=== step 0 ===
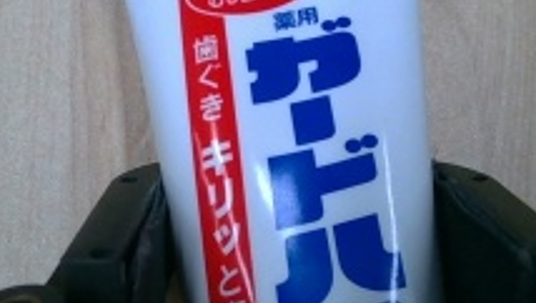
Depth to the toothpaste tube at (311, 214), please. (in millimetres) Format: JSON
{"value_mm": 76}
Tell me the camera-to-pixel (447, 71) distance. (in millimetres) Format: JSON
{"value_mm": 120}
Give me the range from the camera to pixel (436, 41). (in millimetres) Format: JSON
{"value_mm": 120}
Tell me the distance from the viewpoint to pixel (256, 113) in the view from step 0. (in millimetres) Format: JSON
{"value_mm": 77}
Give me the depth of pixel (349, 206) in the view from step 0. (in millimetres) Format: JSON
{"value_mm": 77}
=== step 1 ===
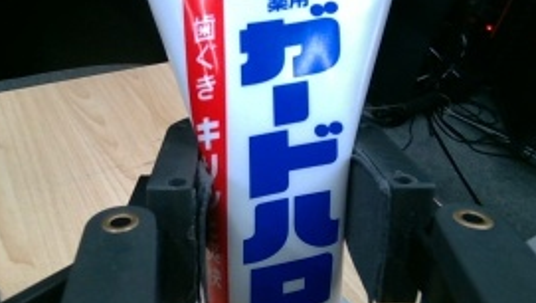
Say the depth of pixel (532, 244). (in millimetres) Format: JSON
{"value_mm": 1308}
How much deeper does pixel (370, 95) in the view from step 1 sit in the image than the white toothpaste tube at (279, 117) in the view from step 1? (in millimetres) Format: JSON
{"value_mm": 1594}
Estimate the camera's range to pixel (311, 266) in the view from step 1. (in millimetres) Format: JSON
{"value_mm": 94}
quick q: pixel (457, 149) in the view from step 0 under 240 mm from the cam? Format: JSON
{"value": true}
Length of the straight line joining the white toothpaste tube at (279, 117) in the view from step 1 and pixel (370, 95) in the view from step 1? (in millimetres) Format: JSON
{"value_mm": 1654}
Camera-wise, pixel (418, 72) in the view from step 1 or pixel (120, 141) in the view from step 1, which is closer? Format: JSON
{"value": "pixel (120, 141) in the view from step 1"}
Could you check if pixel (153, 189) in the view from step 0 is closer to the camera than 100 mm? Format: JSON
{"value": true}
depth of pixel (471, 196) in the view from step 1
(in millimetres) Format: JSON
{"value_mm": 1445}
